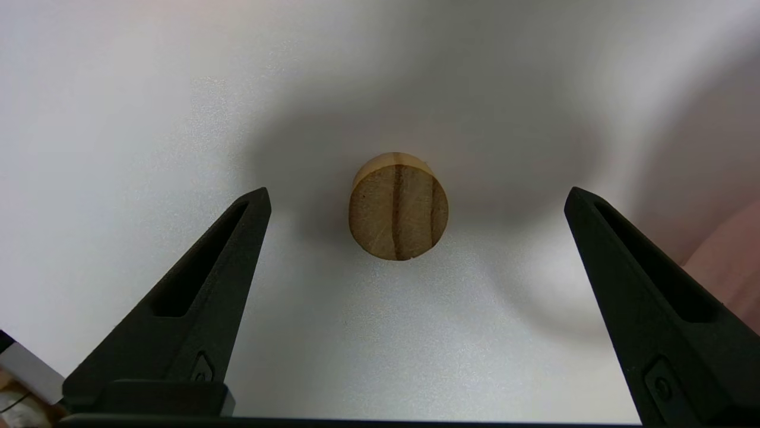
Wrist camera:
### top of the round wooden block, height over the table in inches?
0.9 inches

